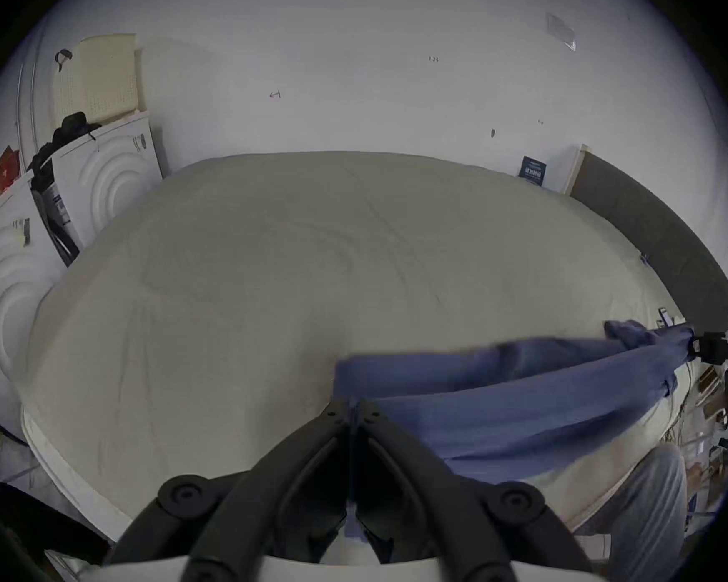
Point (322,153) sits 82.3 cm from the camera.
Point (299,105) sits 76.3 cm from the camera.
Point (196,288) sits 25.8 cm from the camera.
